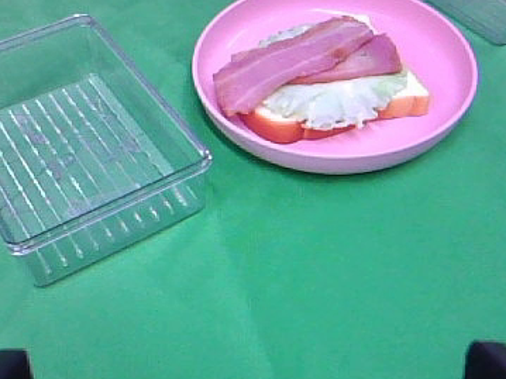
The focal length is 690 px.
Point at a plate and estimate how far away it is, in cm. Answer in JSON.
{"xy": [432, 44], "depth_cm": 55.1}
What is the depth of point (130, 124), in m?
0.522
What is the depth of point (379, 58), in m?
0.516
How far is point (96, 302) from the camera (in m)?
0.421
